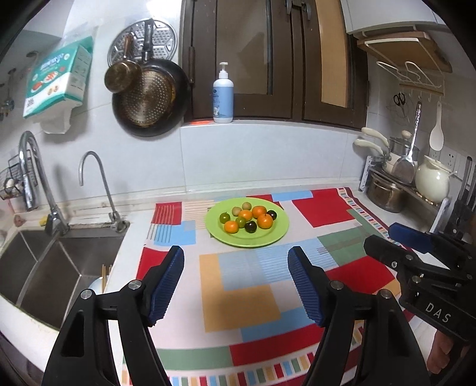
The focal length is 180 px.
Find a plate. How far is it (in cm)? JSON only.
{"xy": [275, 237], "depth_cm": 41.3}
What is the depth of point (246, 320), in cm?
25.3
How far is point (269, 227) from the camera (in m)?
0.456
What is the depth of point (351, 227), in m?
0.462
